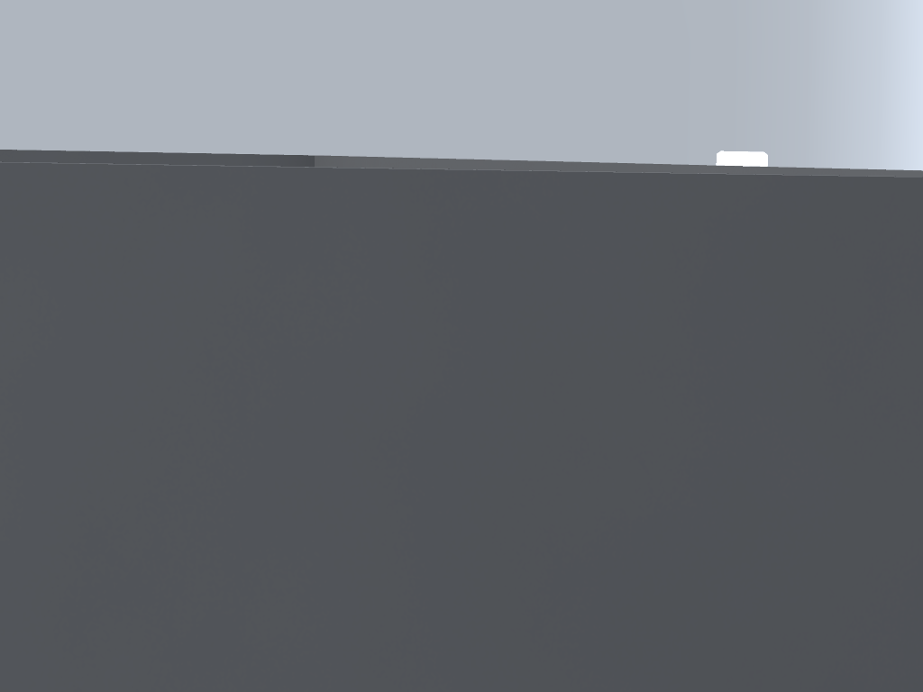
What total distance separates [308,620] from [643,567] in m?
0.065

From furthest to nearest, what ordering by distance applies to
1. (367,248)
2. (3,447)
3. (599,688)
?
(599,688) → (367,248) → (3,447)

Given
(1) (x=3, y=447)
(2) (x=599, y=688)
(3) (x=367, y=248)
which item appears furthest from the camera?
(2) (x=599, y=688)

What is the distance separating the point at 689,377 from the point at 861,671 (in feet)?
0.222

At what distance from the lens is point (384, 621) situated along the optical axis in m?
0.469

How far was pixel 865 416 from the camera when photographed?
52.0cm

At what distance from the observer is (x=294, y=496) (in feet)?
1.506

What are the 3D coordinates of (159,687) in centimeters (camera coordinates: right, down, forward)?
(-4.7, 5.3, 44.9)

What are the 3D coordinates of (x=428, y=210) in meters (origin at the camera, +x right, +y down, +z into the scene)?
(-0.005, -0.022, 0.468)

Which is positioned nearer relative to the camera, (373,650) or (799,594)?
(373,650)

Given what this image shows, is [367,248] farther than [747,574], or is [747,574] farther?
[747,574]

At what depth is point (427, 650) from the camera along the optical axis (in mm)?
474

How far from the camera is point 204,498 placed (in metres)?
0.450

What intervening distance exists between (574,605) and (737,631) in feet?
0.116

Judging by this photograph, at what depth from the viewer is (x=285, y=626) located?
460mm

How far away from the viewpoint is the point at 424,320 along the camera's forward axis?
0.469 metres

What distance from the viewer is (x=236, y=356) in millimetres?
452

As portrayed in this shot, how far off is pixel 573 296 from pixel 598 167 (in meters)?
0.482

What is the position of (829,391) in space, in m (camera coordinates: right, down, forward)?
(0.065, 0.008, 0.515)

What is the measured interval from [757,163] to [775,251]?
134.96 inches

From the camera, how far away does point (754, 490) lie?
50.8 cm

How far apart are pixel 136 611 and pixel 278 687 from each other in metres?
0.029

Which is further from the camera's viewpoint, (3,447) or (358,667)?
(358,667)
